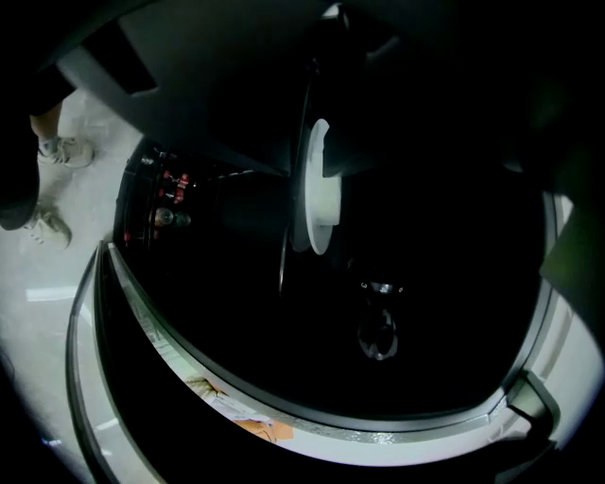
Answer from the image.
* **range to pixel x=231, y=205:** 441 mm.
